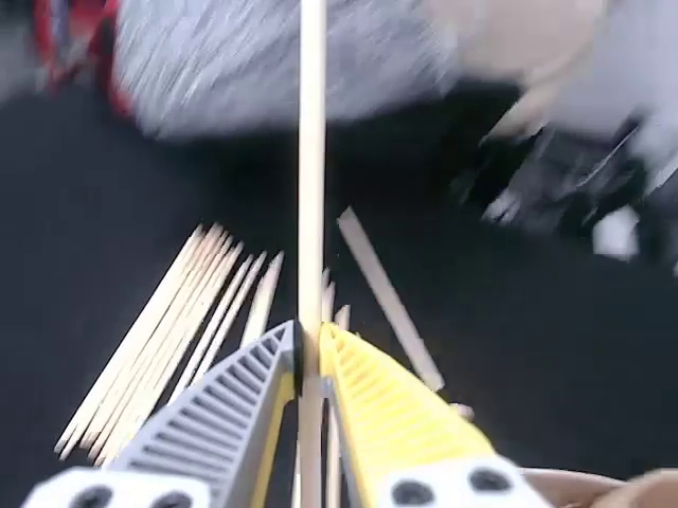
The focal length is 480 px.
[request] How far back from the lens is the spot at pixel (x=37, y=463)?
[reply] about 32.2 centimetres
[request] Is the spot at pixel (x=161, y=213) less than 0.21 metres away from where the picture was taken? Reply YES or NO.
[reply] NO
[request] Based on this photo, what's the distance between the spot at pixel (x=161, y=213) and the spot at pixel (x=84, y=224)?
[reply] about 6.8 centimetres
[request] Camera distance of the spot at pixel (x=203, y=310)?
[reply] about 40.4 centimetres
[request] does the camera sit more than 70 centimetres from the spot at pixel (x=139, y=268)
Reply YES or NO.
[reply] NO
